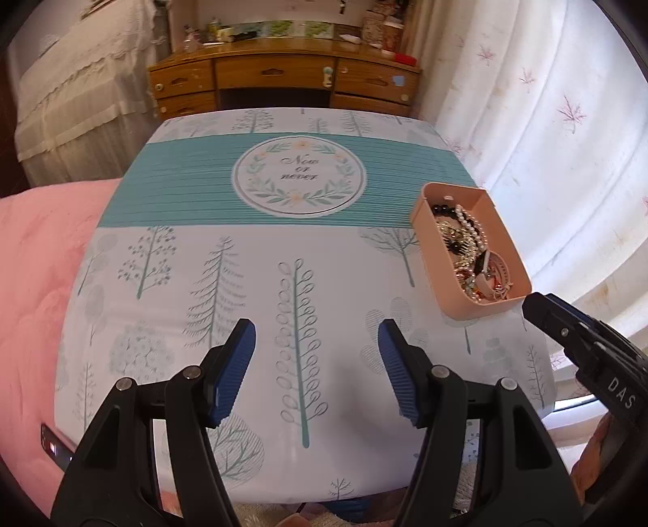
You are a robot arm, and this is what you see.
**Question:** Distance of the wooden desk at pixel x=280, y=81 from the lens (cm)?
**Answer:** 83.3 cm.

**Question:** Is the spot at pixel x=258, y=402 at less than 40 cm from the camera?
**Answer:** Yes.

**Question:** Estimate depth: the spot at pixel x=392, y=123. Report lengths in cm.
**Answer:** 50.1 cm.

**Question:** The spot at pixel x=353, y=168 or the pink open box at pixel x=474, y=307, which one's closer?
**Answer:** The pink open box at pixel x=474, y=307.

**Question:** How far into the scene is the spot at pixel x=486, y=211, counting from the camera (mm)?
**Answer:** 314 mm.

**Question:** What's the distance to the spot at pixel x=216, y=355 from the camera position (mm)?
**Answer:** 85 mm.

